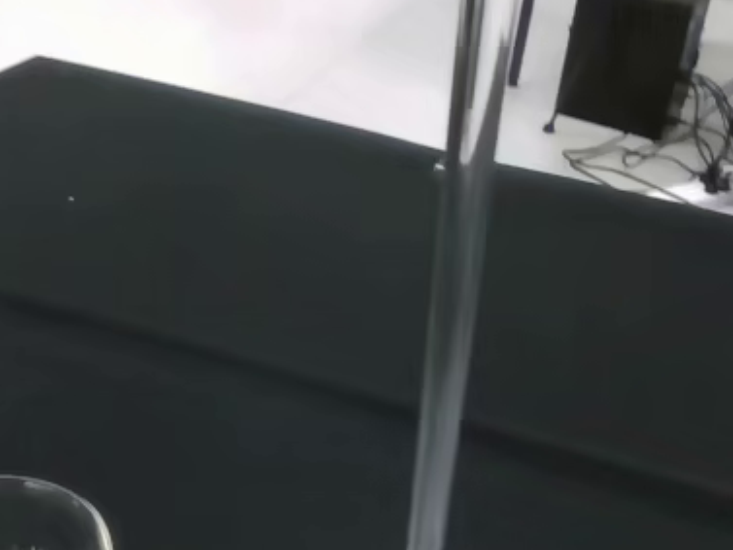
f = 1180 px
Question: What's the range from the camera to the point at (x=483, y=401)? Tell me briefly.
Answer: Estimated at 57.1 centimetres.

Question: i need the depth for the point at (x=650, y=121)
Tell me briefly.
Answer: 302.4 centimetres from the camera.

Question: The point at (x=115, y=113) — depth? Tell me briefly.
Answer: About 84.8 centimetres from the camera.

Question: Guess how far the point at (x=407, y=183) is from the lens. Tell me briefly.
Answer: Maybe 79.3 centimetres.

Question: From the camera, how far is the point at (x=593, y=222)? Answer in a sentence.
Answer: The point at (x=593, y=222) sits about 77.2 centimetres away.

